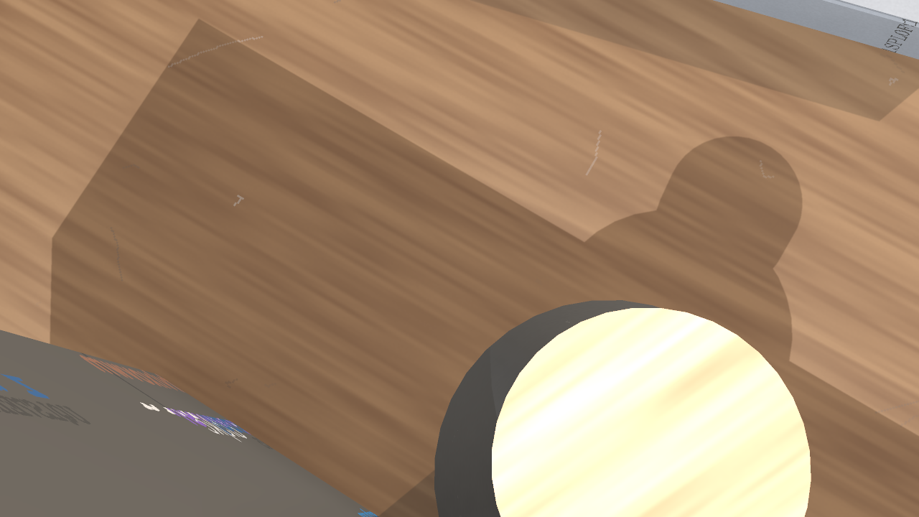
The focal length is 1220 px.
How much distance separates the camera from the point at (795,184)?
0.353 meters
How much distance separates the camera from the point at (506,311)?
0.353 meters
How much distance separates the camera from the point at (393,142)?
0.365 meters
